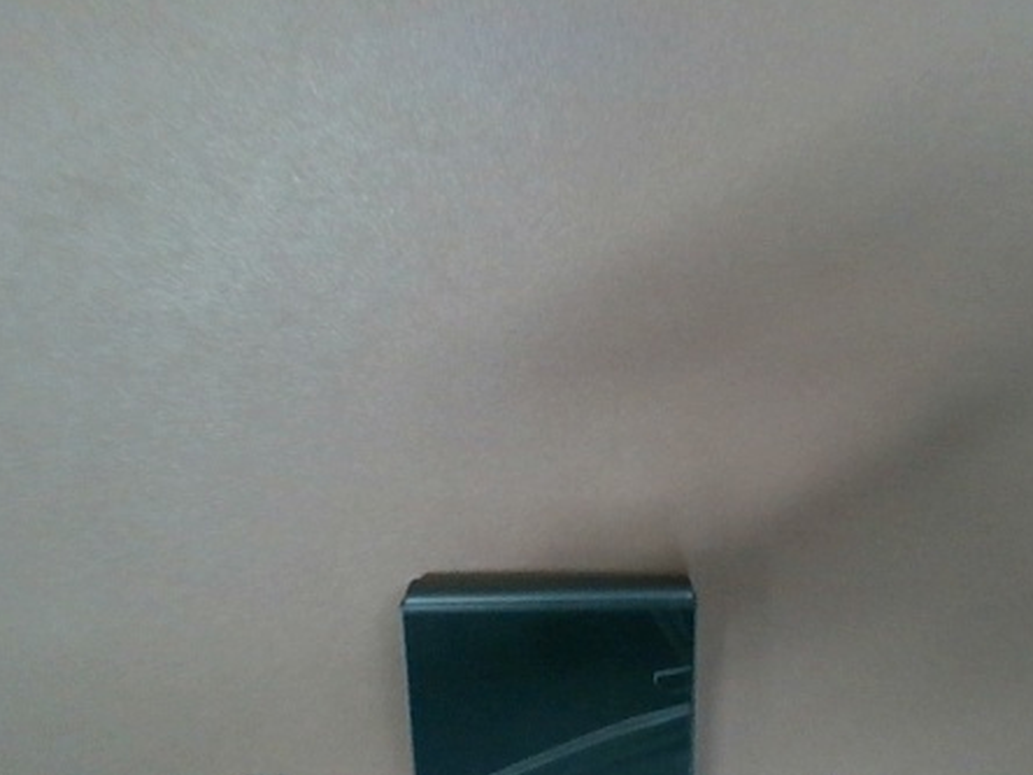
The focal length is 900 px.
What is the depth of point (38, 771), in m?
0.238
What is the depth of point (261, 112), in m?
0.202
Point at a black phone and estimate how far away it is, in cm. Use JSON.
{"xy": [550, 727], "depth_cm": 22.1}
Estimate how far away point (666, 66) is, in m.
0.202
